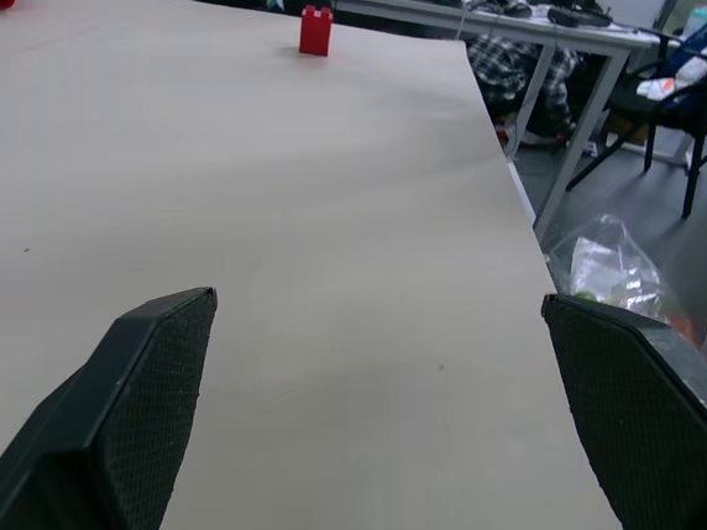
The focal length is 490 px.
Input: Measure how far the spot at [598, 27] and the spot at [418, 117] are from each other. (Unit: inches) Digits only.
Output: 42.3
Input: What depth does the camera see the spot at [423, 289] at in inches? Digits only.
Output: 8.0
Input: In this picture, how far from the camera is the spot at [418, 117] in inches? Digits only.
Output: 15.2
